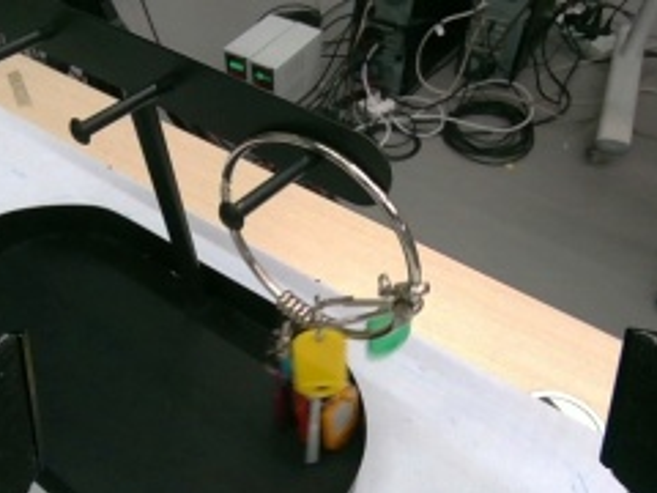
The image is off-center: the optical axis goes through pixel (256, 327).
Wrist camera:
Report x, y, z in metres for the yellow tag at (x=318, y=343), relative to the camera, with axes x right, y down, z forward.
(0.025, 0.006, 0.243)

